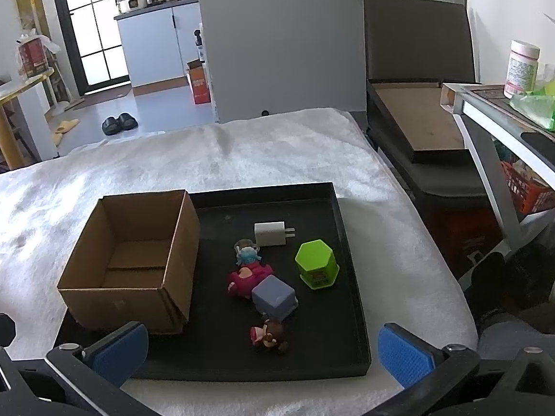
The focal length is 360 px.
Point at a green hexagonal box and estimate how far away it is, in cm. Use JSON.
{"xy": [317, 264], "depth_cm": 44.7}
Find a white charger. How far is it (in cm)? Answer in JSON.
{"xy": [271, 234], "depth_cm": 53.0}
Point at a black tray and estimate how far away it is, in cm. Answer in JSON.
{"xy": [345, 259], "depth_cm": 50.9}
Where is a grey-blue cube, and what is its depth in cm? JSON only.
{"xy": [275, 298], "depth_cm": 42.5}
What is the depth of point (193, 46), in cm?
255.2
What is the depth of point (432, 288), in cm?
44.9
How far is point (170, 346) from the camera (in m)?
0.430
